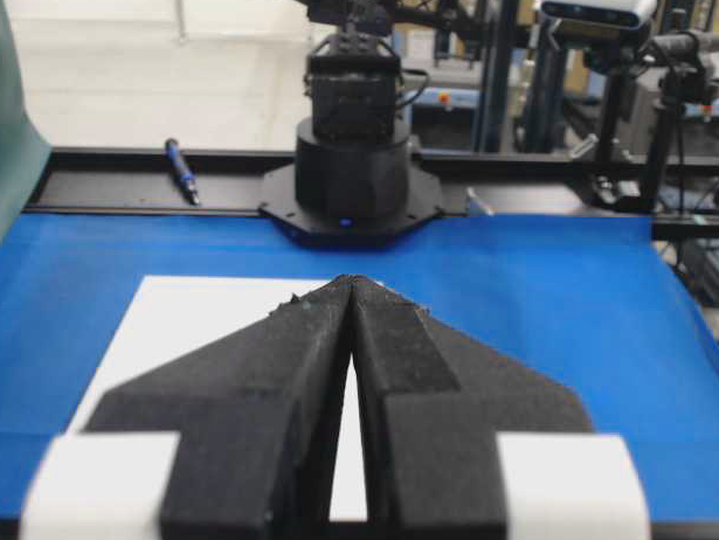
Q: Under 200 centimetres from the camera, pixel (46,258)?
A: yes
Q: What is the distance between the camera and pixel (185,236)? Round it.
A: about 79 centimetres
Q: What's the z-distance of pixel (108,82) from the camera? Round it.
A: about 396 centimetres
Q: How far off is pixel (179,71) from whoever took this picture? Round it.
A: about 415 centimetres
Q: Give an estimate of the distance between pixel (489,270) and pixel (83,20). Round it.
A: about 475 centimetres
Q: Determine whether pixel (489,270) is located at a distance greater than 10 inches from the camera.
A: yes
